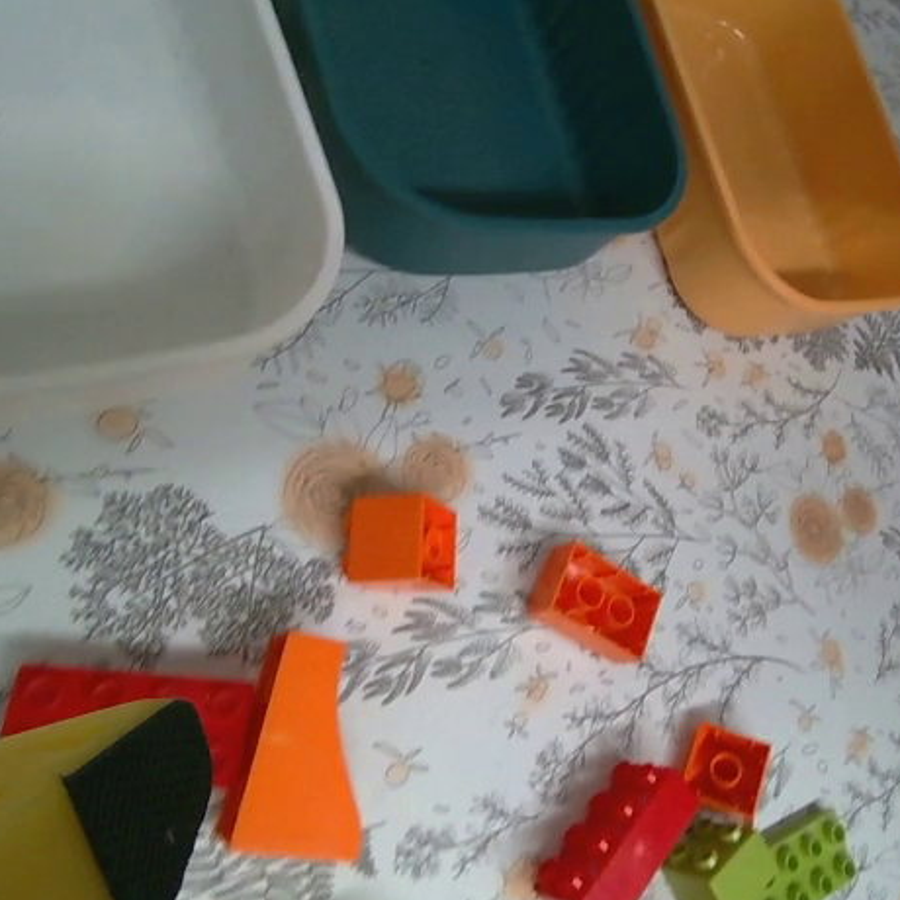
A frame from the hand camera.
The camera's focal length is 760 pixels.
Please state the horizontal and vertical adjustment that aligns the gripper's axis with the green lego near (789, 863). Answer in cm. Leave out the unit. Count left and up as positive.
-9.9, -23.8

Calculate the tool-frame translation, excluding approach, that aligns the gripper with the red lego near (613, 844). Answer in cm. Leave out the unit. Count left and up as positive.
-1.7, -17.6

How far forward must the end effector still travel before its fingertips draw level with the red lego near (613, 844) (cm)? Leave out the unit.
11.6

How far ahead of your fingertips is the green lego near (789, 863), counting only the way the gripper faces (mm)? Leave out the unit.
153

